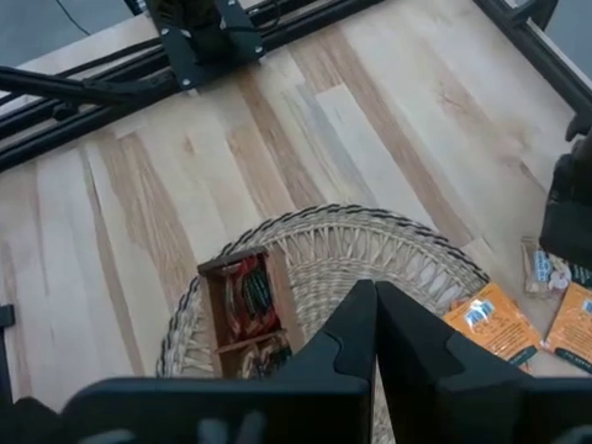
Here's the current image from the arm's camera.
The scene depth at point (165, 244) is 49.1 centimeters.
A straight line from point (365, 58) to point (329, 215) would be 23.6 centimeters long.
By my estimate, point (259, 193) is 49.2 centimeters from the camera.
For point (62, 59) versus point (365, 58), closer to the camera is point (365, 58).
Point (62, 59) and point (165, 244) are 36.6 centimeters apart.
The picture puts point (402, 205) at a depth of 45.2 centimeters.
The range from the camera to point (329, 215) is 46.1 centimeters.
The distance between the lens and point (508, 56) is 49.7 centimeters.
